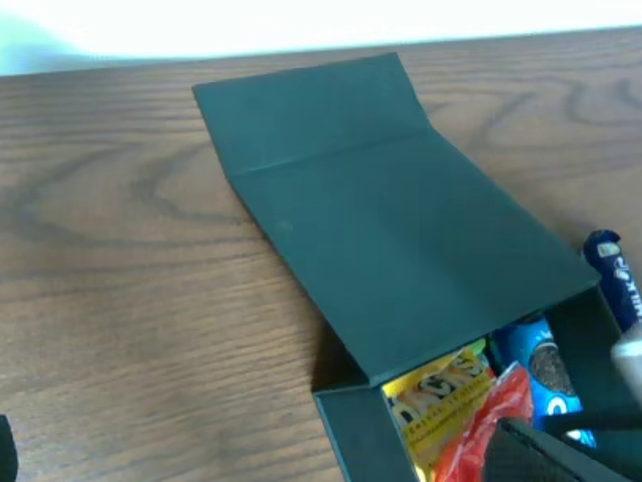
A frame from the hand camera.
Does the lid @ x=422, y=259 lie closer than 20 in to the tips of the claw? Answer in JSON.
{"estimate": true}
